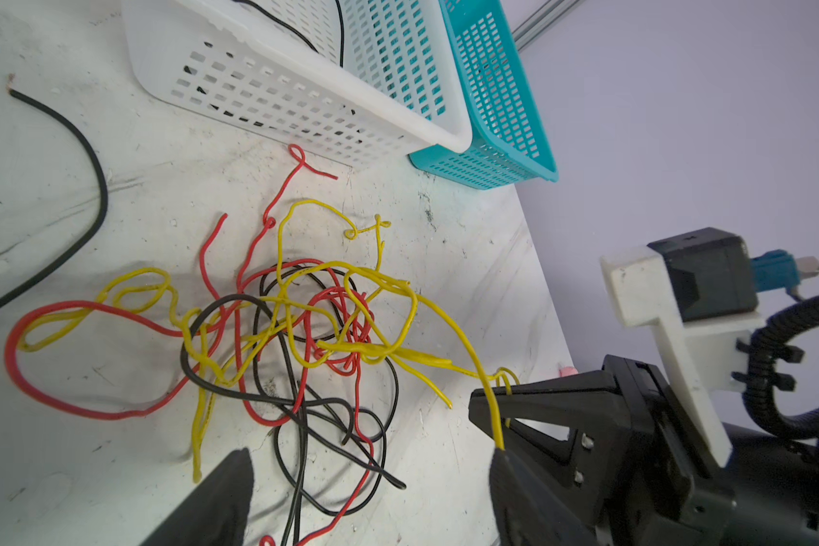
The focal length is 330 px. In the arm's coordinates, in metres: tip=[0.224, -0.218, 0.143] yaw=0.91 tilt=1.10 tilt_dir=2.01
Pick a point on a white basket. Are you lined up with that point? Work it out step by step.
White basket: at (217, 61)
Spot straight below the gripper: (217, 466)
Gap right in the image ≈ -0.060 m
Gap up in the image ≈ 0.181 m
Image right, in the arm's axes = (cos(yaw), sin(yaw)) = (cos(0.91), sin(0.91)) = (0.614, 0.790)
Image up, in the arm's axes = (-sin(yaw), cos(yaw)) = (-0.790, 0.614)
Move = gap right × image right + gap up × image up = -0.060 × (0.614, 0.790) + 0.181 × (-0.790, 0.614) = (-0.180, 0.064) m
Goal = tip + move = (0.224, -0.218) + (-0.180, 0.064) = (0.044, -0.154) m
Distance to move = √((-0.180)² + 0.064²) = 0.191 m
Lined up (within 0.02 m)? 0.191 ≥ 0.02, so no
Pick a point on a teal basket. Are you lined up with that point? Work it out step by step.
Teal basket: at (507, 155)
Spot straight below the gripper: (217, 466)
Gap right in the image ≈ 0.207 m
Gap up in the image ≈ 0.273 m
Image right, in the arm's axes = (cos(yaw), sin(yaw)) = (cos(0.91), sin(0.91)) = (0.614, 0.790)
Image up, in the arm's axes = (-sin(yaw), cos(yaw)) = (-0.790, 0.614)
Move = gap right × image right + gap up × image up = 0.207 × (0.614, 0.790) + 0.273 × (-0.790, 0.614) = (-0.089, 0.331) m
Goal = tip + move = (0.224, -0.218) + (-0.089, 0.331) = (0.135, 0.113) m
Distance to move = √((-0.089)² + 0.331²) = 0.343 m
Lined up (within 0.02 m)? 0.343 ≥ 0.02, so no
